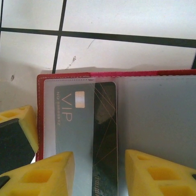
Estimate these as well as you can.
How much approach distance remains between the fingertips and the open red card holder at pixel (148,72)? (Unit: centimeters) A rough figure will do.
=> About 2 cm.
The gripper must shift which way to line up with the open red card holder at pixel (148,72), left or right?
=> Right.
